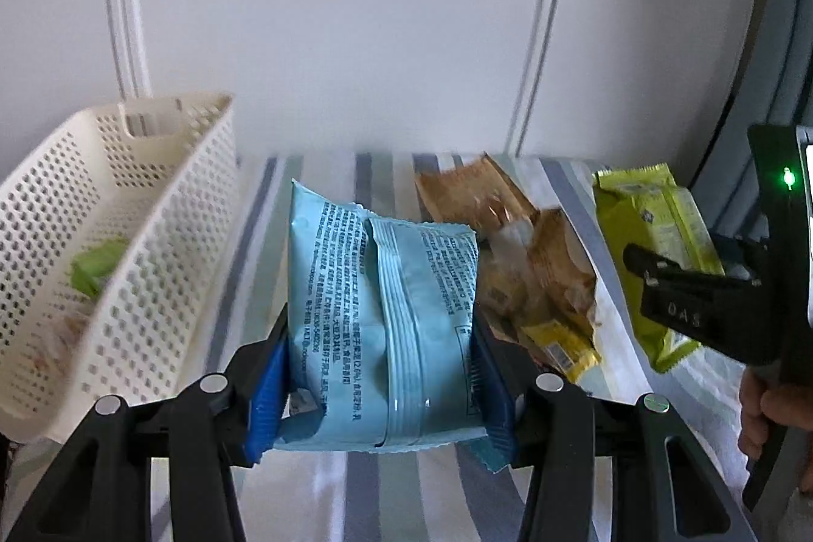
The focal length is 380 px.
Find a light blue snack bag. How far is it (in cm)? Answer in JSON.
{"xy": [380, 292], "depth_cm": 9.9}
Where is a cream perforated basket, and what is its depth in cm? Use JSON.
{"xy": [147, 172], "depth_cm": 32.3}
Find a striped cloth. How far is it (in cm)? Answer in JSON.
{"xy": [407, 531], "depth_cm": 14.6}
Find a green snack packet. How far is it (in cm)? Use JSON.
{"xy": [93, 265], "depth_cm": 21.4}
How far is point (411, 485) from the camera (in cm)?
16.9
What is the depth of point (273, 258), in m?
0.293
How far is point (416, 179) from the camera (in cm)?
33.2
